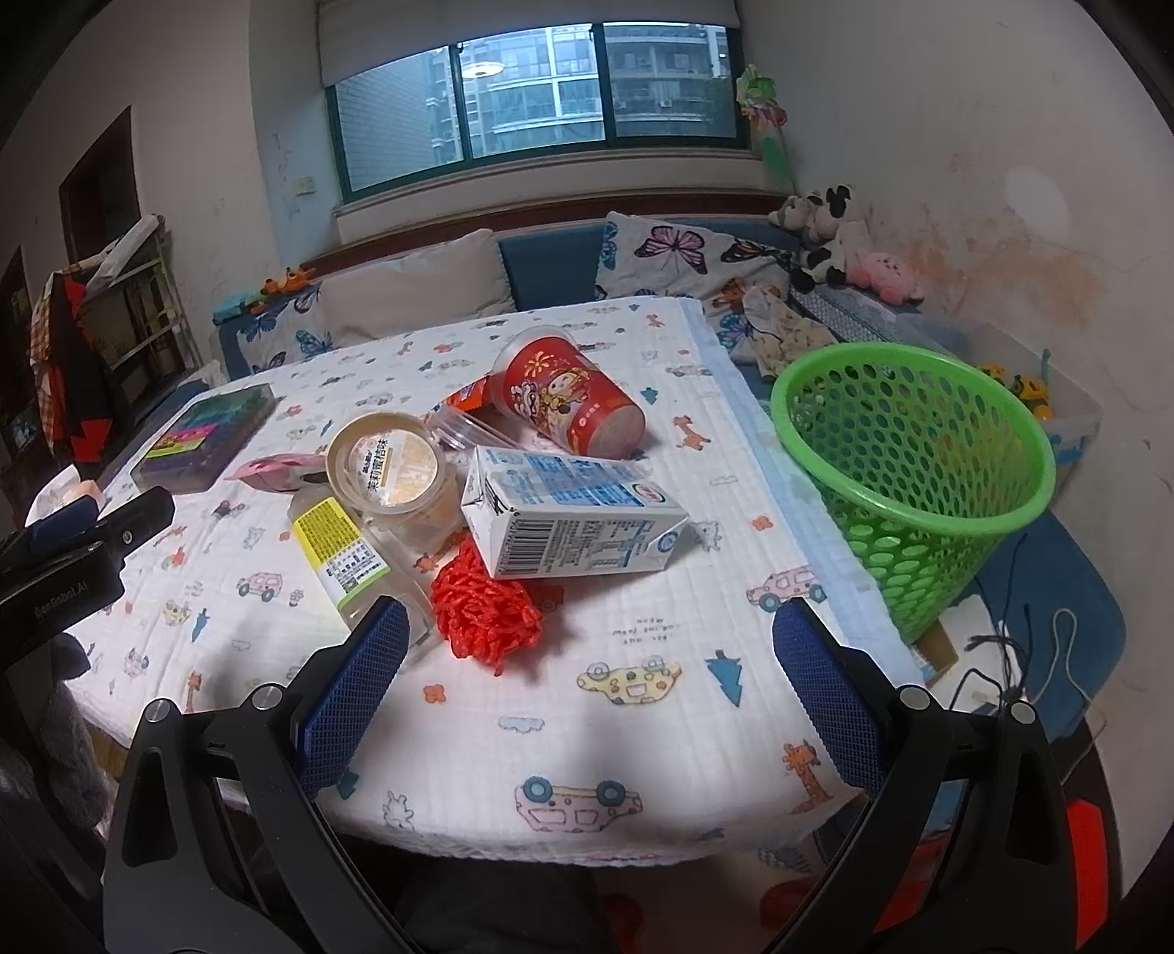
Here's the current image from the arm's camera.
In this photo, the way the small carton at (x=544, y=514) must go, left or right, to reach the green perforated basket at (x=927, y=461) is right.
the small carton at (x=544, y=514) is the destination; in depth from the camera, the green perforated basket at (x=927, y=461) goes closer
In the image, the red cup is, relative to the green perforated basket at (x=927, y=461), on the left.
Judged by distance to the camera, the red cup versus the small carton at (x=544, y=514) is farther.
